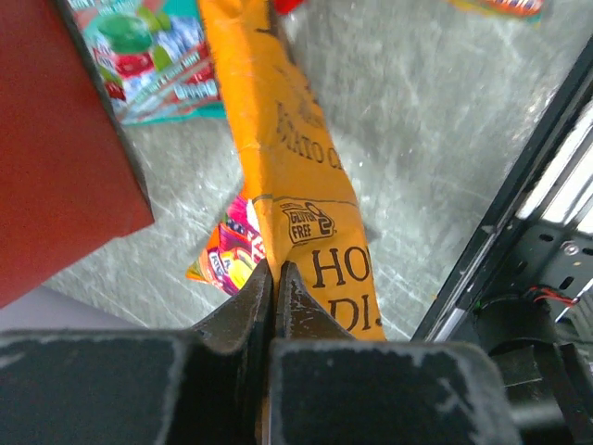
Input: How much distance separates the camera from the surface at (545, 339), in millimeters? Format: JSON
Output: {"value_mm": 285}
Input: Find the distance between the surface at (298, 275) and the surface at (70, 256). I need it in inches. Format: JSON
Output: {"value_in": 10.7}
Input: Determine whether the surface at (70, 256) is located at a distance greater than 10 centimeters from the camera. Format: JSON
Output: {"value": true}
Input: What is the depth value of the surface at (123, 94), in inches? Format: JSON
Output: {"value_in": 13.3}
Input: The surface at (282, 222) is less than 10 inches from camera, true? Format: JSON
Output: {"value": true}
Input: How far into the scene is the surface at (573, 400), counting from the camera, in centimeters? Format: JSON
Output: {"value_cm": 22.1}
